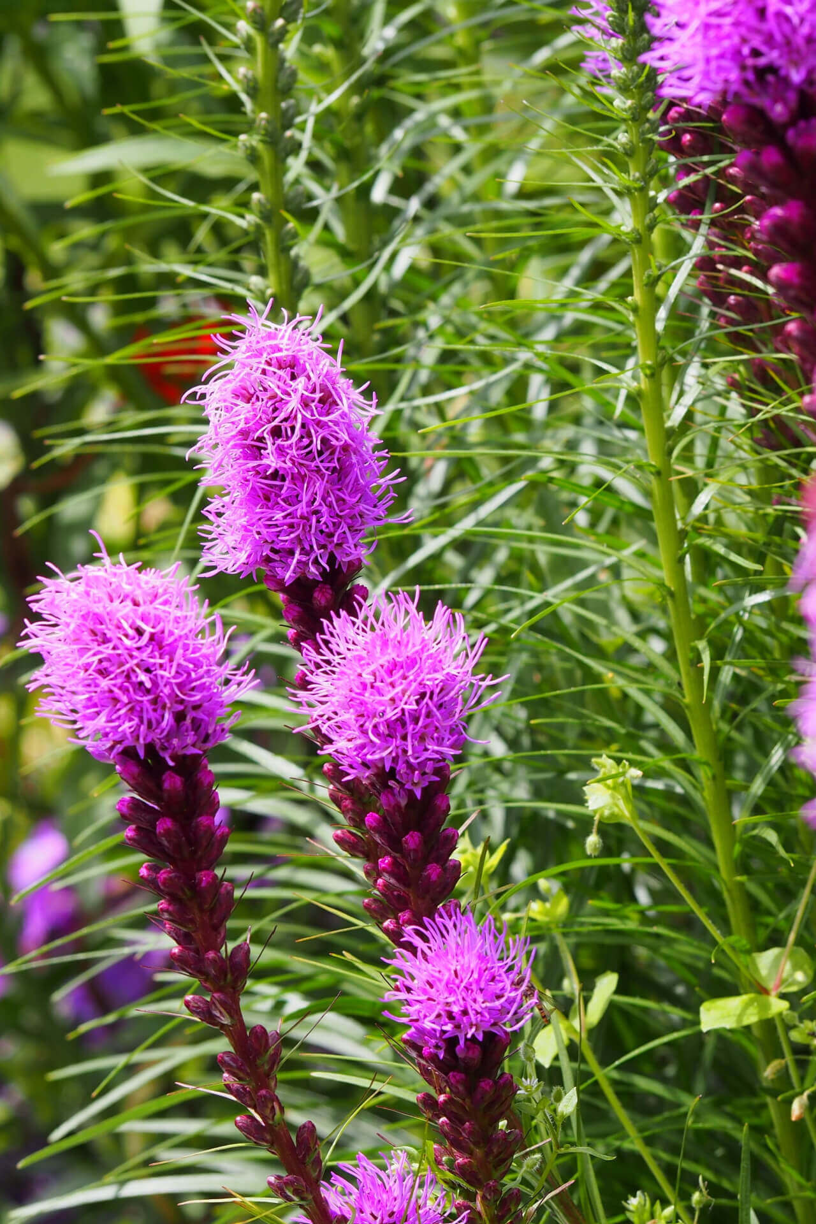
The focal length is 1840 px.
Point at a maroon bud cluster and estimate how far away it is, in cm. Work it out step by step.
Location: (398, 846)
Opposite edges: (372, 779), (426, 917)
Span in the image = sqrt((426 - 372)**2 + (917 - 779)**2) = 148 px
Physical span ~ 4.1 cm
Distance = focal length * physical span / span in the image = 1840 * 4.1 / 148 = 51.0 cm
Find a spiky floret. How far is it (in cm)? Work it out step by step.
Location: (287, 454)
Opposite edges: (271, 303), (305, 577)
Span in the image = sqrt((305 - 271)**2 + (577 - 303)**2) = 276 px
Physical span ~ 7.7 cm
Distance = focal length * physical span / span in the image = 1840 * 7.7 / 276 = 51.3 cm
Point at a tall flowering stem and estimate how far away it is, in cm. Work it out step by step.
Location: (393, 743)
Opposite edges: (386, 597), (400, 939)
Span in the image = sqrt((400 - 386)**2 + (939 - 597)**2) = 342 px
Physical span ~ 9.4 cm
Distance = focal length * physical span / span in the image = 1840 * 9.4 / 342 = 50.6 cm
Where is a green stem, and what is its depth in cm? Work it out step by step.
Location: (677, 585)
Opposite edges: (642, 80), (797, 1219)
Span in the image = sqrt((797 - 642)**2 + (1219 - 80)**2) = 1149 px
Physical span ~ 37.5 cm
Distance = focal length * physical span / span in the image = 1840 * 37.5 / 1149 = 60.1 cm
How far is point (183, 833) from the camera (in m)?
0.510
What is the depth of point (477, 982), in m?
0.486
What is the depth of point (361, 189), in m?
0.854
